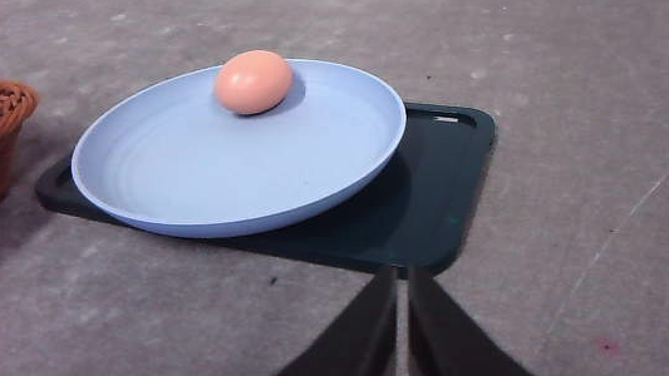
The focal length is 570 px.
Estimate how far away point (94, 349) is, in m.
0.255
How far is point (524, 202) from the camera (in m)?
0.328
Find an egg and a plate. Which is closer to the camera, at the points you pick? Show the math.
Egg: pixel (255, 83), depth ≈ 39.2 cm
Plate: pixel (188, 173), depth ≈ 35.2 cm
Compare the depths: 35.2 < 39.2
Answer: plate
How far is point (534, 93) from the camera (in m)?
0.439
